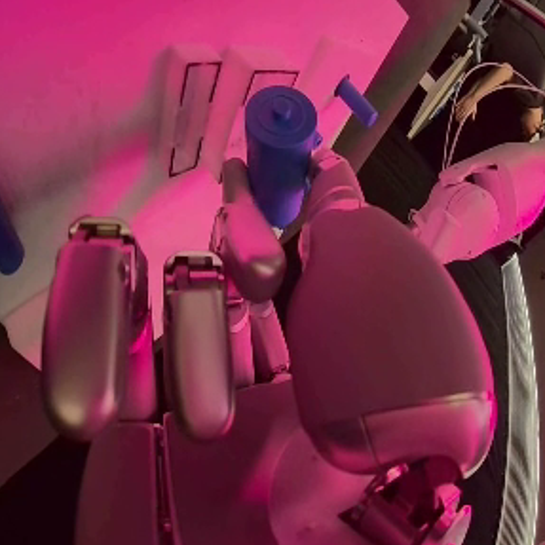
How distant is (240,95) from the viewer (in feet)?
0.38

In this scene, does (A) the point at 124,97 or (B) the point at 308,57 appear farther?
(B) the point at 308,57

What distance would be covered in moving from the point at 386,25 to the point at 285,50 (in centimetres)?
15.4

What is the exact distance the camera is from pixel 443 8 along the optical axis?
10.29 inches

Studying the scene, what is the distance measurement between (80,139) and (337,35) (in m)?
0.18

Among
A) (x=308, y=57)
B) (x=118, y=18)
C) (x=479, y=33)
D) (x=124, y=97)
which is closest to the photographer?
(x=118, y=18)

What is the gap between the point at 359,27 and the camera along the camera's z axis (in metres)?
0.17

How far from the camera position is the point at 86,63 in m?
0.07

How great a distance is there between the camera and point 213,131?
0.422ft

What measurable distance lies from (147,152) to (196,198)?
0.225 feet

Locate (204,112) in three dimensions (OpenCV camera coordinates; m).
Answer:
(-0.035, -0.062, 0.114)

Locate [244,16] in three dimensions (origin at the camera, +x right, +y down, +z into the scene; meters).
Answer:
(-0.016, -0.099, 0.098)

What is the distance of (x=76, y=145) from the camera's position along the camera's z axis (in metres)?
0.09

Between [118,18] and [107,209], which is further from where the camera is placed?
[107,209]

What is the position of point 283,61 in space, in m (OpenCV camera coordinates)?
(0.005, -0.096, 0.125)

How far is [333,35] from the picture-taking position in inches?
6.04

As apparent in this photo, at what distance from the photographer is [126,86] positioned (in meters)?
0.09

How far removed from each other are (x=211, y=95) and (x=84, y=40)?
62 mm

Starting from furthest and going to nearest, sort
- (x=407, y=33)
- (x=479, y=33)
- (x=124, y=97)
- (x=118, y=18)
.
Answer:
(x=479, y=33)
(x=407, y=33)
(x=124, y=97)
(x=118, y=18)

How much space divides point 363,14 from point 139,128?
0.19 metres

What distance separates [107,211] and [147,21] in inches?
3.29

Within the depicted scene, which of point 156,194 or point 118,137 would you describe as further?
point 156,194

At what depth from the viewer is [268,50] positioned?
12.3 centimetres
